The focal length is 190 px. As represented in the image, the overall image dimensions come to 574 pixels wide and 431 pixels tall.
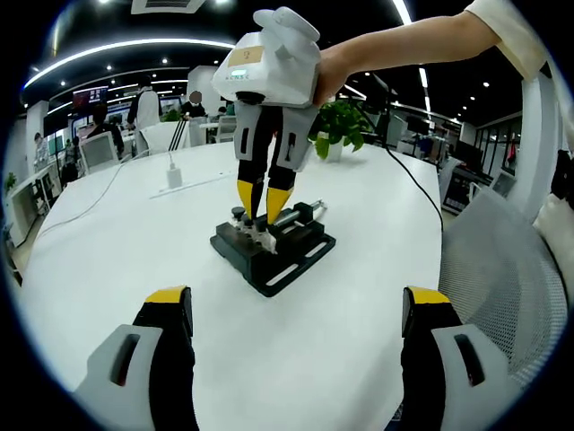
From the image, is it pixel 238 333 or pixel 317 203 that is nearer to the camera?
pixel 238 333

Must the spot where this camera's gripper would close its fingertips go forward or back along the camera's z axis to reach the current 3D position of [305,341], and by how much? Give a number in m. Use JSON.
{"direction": "forward", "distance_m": 0.036}

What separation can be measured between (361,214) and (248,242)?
27.6 centimetres

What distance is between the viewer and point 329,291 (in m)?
0.212

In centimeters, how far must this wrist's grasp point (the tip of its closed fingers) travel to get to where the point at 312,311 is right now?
8.9

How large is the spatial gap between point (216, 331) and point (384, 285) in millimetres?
213

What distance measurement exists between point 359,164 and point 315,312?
2.609ft

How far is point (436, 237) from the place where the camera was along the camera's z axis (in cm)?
33.5

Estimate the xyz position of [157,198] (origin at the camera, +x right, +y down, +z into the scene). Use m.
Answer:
(-0.333, -0.025, 0.375)

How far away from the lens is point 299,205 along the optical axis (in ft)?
1.010

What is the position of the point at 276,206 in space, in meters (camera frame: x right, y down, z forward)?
(-0.018, -0.002, 0.194)

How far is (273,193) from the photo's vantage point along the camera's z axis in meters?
0.188

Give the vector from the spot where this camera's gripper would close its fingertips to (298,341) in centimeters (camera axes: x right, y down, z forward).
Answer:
(0.0, 6.9, 3.5)

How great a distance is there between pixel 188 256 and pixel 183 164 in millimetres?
540

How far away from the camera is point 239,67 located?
0.092 meters

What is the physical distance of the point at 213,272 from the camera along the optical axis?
8.58 inches

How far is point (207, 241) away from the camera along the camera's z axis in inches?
10.61

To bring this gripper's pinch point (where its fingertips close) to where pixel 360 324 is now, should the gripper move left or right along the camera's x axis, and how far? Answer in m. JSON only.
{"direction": "right", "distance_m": 0.068}

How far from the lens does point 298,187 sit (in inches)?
19.95

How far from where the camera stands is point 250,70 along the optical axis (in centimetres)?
9.2

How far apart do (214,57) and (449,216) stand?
20.844 ft

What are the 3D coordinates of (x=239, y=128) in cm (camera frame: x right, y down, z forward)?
(-5.6, -8.1, 17.4)

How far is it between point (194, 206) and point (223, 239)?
19.4 centimetres

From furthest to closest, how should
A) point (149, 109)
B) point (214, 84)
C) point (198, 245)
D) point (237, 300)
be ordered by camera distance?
point (149, 109) → point (198, 245) → point (237, 300) → point (214, 84)

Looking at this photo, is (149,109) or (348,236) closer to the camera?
(348,236)

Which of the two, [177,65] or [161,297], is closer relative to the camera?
[161,297]

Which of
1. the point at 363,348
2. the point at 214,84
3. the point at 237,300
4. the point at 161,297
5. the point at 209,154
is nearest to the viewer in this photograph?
the point at 161,297
